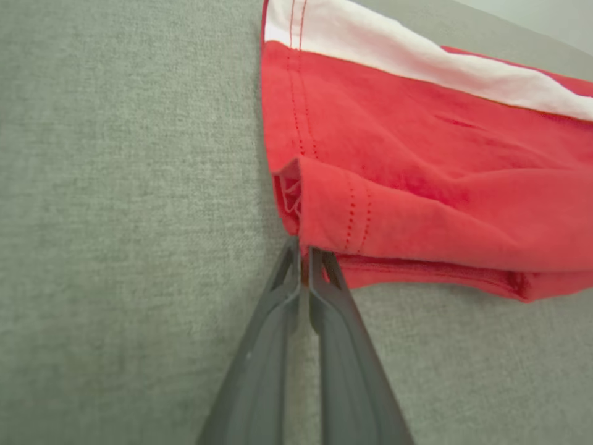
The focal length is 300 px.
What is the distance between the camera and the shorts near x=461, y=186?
4.8in
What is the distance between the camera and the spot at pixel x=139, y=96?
4.2in
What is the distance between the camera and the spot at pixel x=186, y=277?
3.4in
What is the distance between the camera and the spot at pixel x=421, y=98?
6.1in
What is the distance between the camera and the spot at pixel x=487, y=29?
9.8in
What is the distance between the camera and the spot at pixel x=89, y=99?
4.0in
